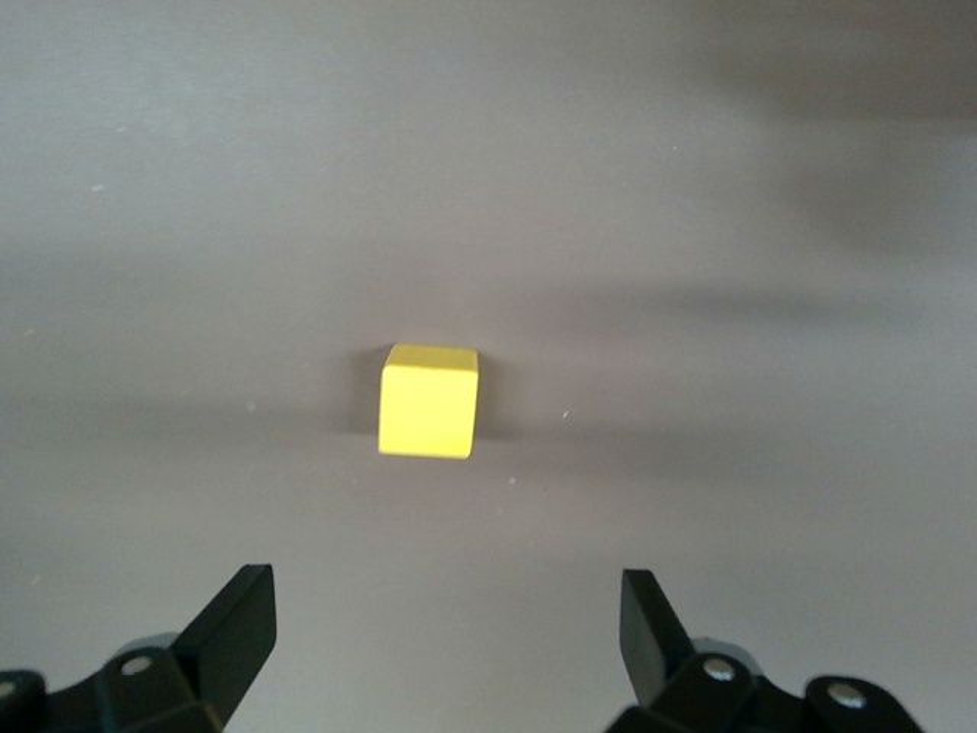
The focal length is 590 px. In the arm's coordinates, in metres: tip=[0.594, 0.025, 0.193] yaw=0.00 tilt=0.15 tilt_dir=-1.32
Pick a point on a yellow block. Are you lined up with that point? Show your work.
Yellow block: pixel (429, 385)
Going straight down, the gripper lands at: (457, 406)
Gap right in the picture ≈ -0.014 m
Gap up in the picture ≈ 0.012 m
Picture right, in the arm's axes = (cos(yaw), sin(yaw)) = (cos(0.00), sin(0.00)) = (1.000, 0.000)
Picture up, in the arm's axes = (-sin(yaw), cos(yaw)) = (0.000, 1.000)
Move = gap right · picture right + gap up · picture up = -0.014 · (1.000, 0.000) + 0.012 · (0.000, 1.000) = (-0.014, 0.012) m
Target = tip + move = (0.594, 0.025) + (-0.014, 0.012) = (0.580, 0.037) m
Distance to move = √((-0.014)² + 0.012²) = 0.018 m
Lined up (within 0.02 m)? 0.018 < 0.02, so yes
